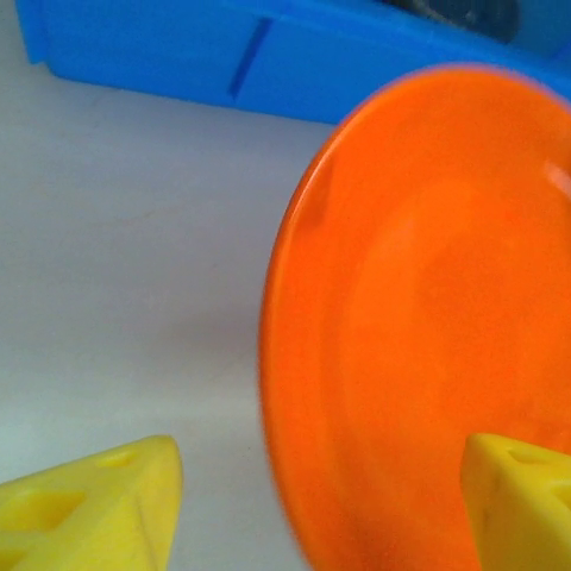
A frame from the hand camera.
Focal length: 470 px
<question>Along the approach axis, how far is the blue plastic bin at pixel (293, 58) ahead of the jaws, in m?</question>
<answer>The blue plastic bin at pixel (293, 58) is 0.181 m ahead.</answer>
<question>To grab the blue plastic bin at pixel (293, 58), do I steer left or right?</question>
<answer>From what I can see, left.</answer>
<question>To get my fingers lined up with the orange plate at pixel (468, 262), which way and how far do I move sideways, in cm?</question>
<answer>I'd say 4.5 cm to the right.</answer>
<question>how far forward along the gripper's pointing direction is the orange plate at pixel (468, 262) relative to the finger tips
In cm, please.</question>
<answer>That'd be 6.2 cm.</answer>
